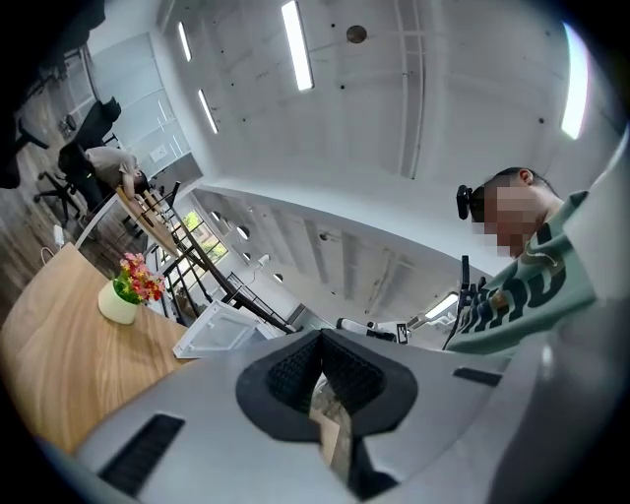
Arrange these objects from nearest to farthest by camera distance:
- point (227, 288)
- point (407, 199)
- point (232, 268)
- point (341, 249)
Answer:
1. point (227, 288)
2. point (407, 199)
3. point (341, 249)
4. point (232, 268)

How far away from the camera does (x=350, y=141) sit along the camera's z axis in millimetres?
2046

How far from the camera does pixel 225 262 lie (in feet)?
21.280

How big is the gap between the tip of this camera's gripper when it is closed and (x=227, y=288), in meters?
1.324

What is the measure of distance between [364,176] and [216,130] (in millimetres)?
3590

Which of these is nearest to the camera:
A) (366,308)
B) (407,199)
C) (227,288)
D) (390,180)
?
(227,288)

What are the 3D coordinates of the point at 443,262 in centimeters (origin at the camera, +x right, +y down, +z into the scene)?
(104.7, 5.6, 102.1)

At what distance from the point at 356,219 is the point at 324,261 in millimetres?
4258

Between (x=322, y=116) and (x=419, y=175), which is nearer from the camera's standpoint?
(x=419, y=175)

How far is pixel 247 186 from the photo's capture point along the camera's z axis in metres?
2.527

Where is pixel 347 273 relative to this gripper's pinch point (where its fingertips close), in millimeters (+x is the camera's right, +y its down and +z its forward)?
(1030, 542, 4846)

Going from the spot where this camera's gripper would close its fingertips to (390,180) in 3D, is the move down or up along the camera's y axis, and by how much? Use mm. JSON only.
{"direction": "up", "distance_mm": 1093}

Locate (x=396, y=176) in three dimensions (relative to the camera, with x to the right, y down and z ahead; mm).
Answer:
(1150, -1154, 1877)

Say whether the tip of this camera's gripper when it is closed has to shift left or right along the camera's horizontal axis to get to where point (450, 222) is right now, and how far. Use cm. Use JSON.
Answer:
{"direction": "right", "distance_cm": 129.7}

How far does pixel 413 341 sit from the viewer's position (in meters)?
4.468

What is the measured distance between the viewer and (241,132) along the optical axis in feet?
10.494

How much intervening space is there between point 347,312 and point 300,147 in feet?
20.469

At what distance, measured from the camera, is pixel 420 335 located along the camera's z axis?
154.14 inches

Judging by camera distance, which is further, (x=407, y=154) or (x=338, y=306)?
(x=338, y=306)

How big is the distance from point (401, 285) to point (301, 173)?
11.556 ft

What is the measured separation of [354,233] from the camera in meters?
1.479

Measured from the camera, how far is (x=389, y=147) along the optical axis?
1767mm

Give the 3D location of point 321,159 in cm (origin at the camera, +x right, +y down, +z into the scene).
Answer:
(8.1, -188.9, 264.0)

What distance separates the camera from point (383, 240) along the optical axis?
1.308 meters

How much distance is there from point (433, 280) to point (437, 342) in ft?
8.647

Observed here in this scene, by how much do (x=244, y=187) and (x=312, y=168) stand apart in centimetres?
132.1

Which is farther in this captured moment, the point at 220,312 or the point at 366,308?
the point at 366,308
